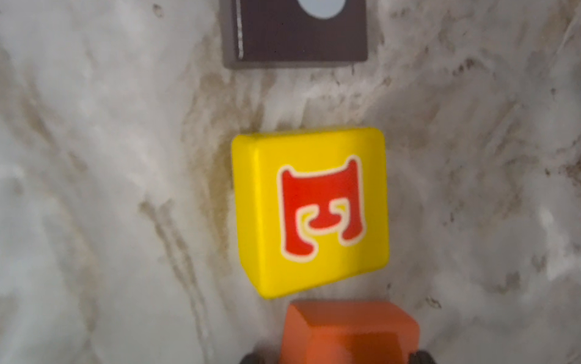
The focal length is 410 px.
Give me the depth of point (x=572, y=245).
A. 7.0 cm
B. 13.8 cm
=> B.
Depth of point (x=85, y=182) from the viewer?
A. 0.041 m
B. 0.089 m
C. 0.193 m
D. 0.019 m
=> B.
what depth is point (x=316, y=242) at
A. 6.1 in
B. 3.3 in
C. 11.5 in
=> B.
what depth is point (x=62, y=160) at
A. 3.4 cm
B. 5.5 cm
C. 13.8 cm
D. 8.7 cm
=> D.
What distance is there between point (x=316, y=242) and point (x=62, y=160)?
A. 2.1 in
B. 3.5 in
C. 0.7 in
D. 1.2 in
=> A.
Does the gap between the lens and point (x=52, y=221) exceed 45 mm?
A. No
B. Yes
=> B.
